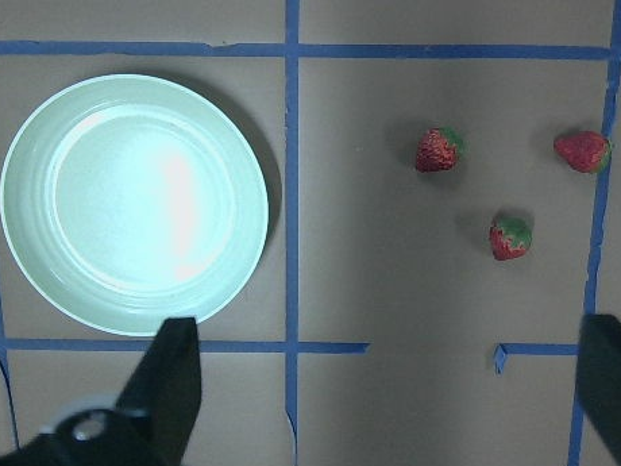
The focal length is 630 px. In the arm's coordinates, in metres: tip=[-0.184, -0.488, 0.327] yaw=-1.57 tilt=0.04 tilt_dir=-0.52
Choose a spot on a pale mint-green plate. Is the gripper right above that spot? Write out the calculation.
Pale mint-green plate: pixel (134, 196)
Spot straight below the gripper: (359, 156)
Gap right in the image ≈ -0.172 m
Gap up in the image ≈ -0.027 m
Image right, in the arm's axes = (cos(yaw), sin(yaw)) = (cos(-1.57), sin(-1.57)) = (0.001, -1.000)
Image up, in the arm's axes = (-sin(yaw), cos(yaw)) = (1.000, 0.001)
Move = gap right × image right + gap up × image up = -0.172 × (0.001, -1.000) + (-0.027) × (1.000, 0.001) = (-0.027, 0.172) m
New position = tip + move = (-0.184, -0.488) + (-0.027, 0.172) = (-0.211, -0.316) m
Distance to move = √((-0.027)² + 0.172²) = 0.174 m
Lined up (within 0.02 m)? 0.174 ≥ 0.02, so no
